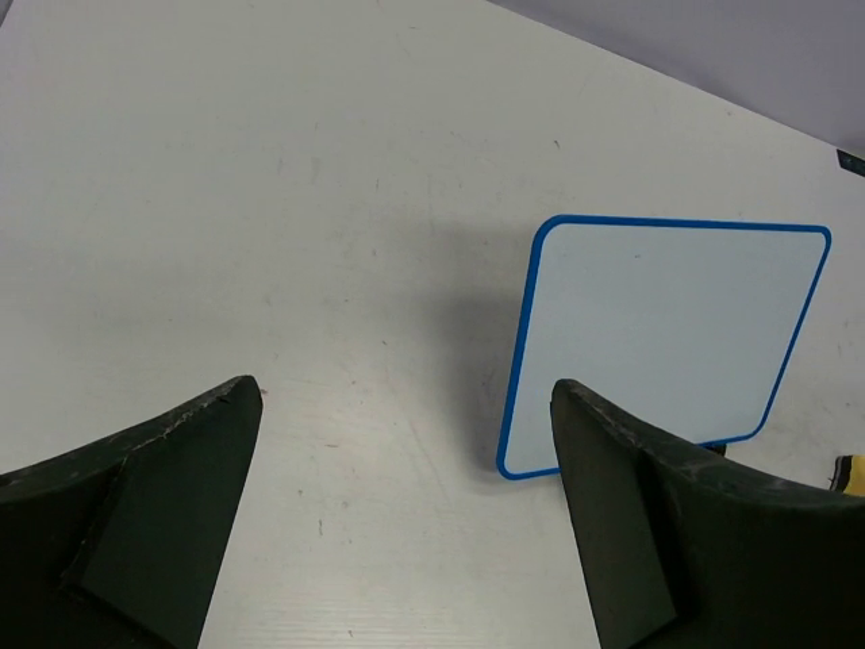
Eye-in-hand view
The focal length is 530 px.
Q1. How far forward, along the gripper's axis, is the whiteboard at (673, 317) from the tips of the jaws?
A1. 0.196 metres

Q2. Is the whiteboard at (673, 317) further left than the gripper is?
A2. No

